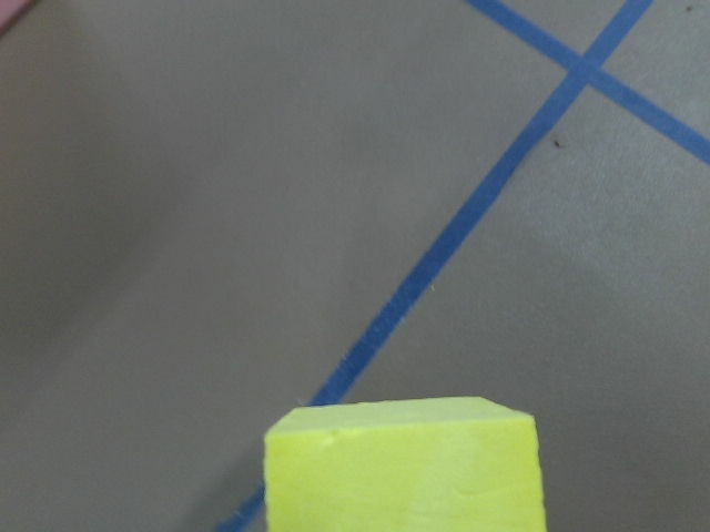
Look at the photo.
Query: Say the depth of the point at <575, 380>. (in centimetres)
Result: About 22.5 centimetres
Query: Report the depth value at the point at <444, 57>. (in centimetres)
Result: About 25.7 centimetres
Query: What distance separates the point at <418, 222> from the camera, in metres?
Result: About 0.243 metres
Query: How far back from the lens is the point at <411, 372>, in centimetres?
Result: About 22.7 centimetres
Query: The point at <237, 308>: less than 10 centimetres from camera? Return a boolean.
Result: False
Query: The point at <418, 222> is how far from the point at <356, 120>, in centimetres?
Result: About 6.0 centimetres
